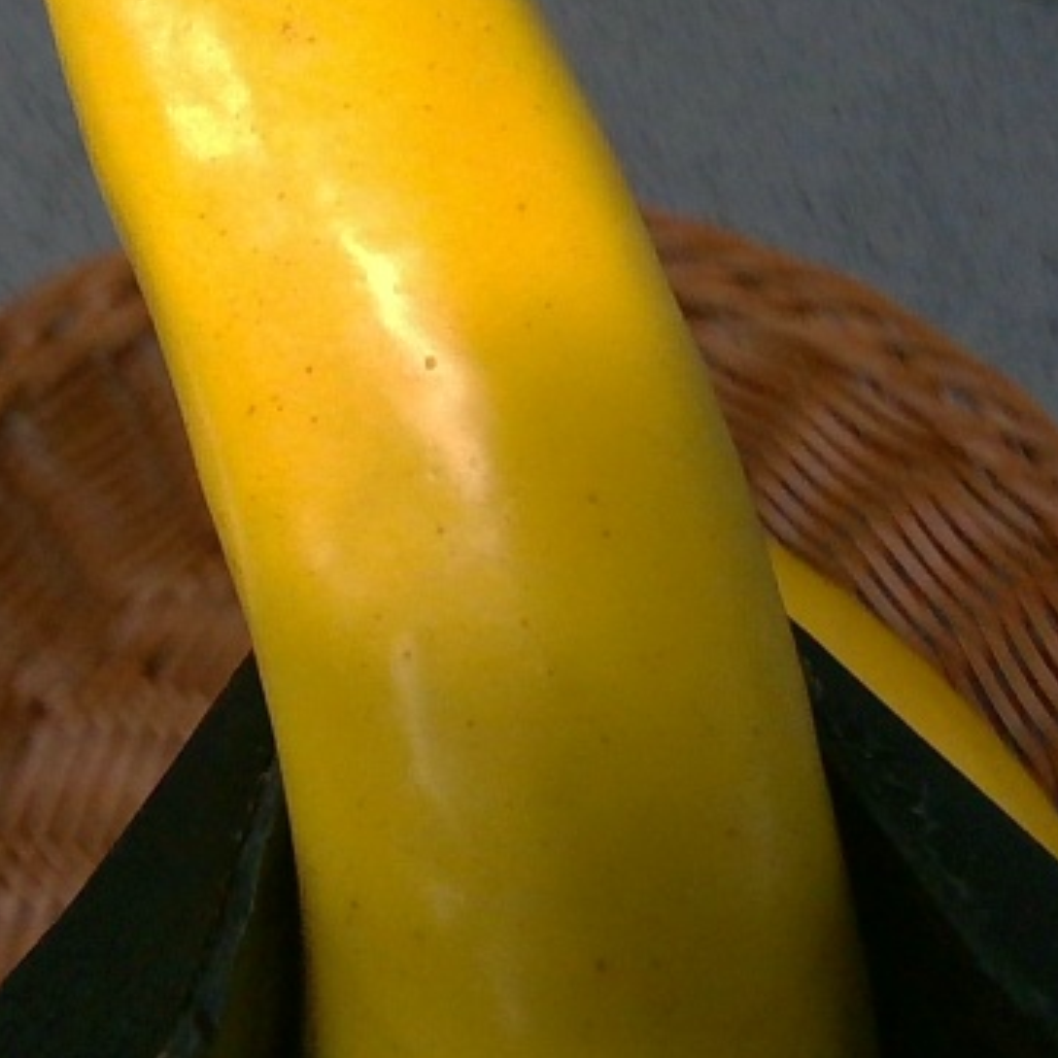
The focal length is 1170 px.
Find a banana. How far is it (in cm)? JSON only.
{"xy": [470, 467], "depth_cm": 6.7}
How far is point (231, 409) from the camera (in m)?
0.074
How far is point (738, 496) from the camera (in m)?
0.075
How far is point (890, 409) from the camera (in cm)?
21.2
